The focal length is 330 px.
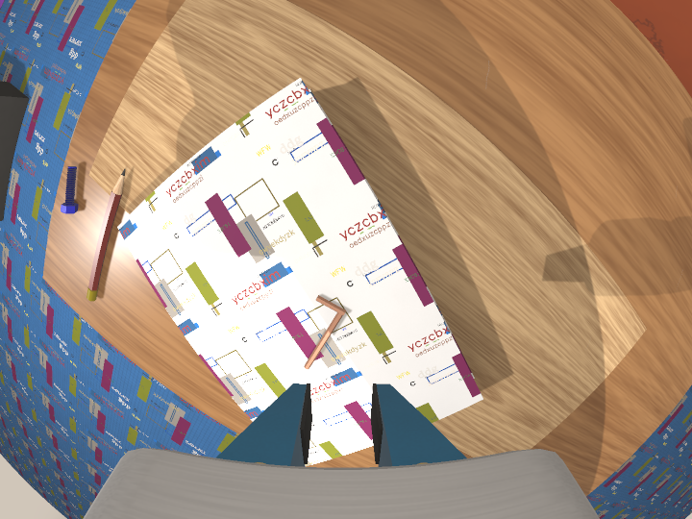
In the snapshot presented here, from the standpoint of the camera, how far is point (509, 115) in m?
0.187

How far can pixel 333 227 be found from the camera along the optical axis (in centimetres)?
18.7

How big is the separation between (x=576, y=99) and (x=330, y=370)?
261 mm

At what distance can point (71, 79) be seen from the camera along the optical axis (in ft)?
2.544

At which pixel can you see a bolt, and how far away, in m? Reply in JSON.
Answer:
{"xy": [70, 192], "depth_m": 0.218}

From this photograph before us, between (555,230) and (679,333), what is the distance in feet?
0.728

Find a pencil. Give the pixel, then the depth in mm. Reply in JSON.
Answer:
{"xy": [105, 237], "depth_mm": 226}

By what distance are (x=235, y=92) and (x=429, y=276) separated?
183 millimetres

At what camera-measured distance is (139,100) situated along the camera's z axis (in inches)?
7.97

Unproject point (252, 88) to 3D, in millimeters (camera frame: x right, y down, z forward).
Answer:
(-63, -115, 196)

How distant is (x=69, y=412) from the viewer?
1.219 metres

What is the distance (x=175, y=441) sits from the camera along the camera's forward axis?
1133 mm

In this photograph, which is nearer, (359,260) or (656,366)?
(359,260)

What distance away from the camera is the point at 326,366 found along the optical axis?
0.212 m

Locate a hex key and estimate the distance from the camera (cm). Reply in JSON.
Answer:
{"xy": [329, 330], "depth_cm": 20.1}

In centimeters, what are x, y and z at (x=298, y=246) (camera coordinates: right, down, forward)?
(-2.8, -0.8, 19.2)

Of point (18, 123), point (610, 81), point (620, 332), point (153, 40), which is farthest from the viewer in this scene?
point (18, 123)

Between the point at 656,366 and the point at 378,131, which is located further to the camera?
the point at 656,366

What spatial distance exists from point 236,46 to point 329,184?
126mm

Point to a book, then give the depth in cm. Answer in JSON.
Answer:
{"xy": [270, 267], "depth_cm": 19.7}

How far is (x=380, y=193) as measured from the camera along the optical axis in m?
0.208
